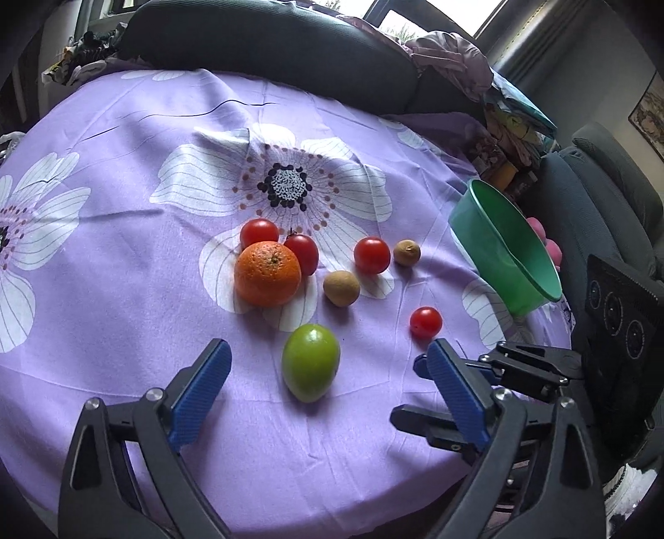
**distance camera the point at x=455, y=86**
53.0 cm

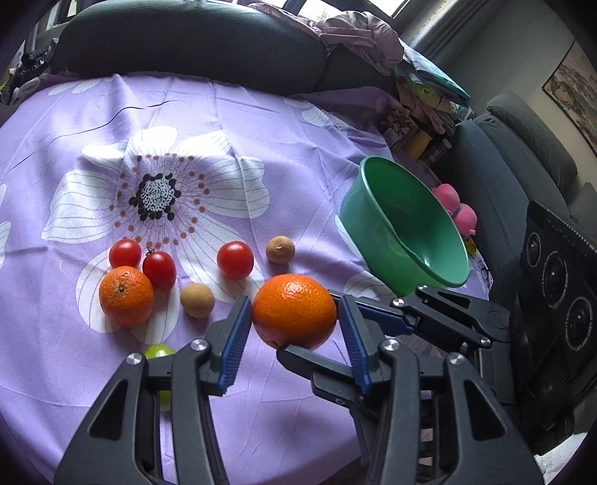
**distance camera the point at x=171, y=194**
18.7 cm

